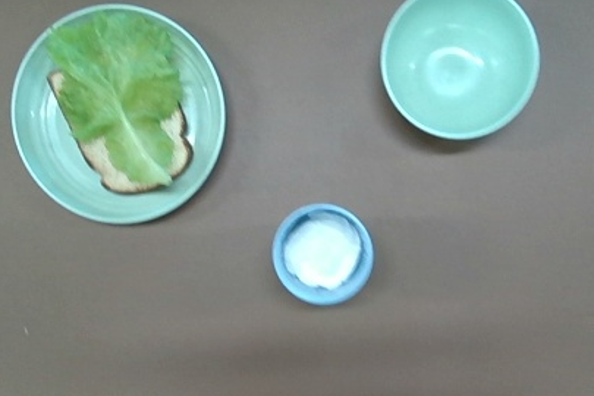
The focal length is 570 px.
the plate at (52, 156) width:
199 millimeters
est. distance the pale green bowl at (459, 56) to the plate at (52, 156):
396 millimeters
